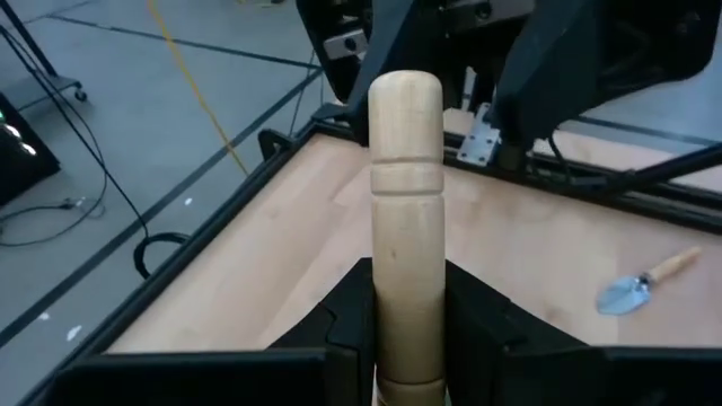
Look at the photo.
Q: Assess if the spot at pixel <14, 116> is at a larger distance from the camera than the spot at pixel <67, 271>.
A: Yep
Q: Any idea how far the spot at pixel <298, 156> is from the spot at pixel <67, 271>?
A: I get 1.57 m.
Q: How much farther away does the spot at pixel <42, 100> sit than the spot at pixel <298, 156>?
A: I'd say 1.89 m.
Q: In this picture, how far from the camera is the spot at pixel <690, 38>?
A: Looks like 0.10 m.
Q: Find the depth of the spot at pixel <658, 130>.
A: It's roughly 2.07 m from the lens.
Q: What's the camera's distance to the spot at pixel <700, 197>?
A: It's 0.53 m away.
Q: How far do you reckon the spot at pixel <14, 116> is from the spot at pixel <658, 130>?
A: That's roughly 3.56 m.
